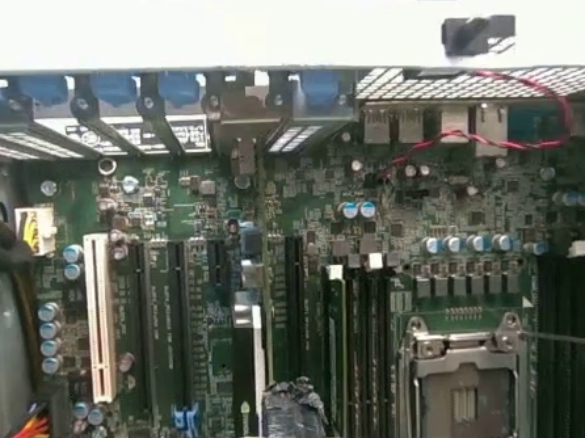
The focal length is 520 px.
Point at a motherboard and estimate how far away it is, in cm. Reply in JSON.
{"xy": [201, 283], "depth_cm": 27.6}
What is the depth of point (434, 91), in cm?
22.5
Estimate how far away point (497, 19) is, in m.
0.127
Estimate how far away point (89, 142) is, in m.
0.221
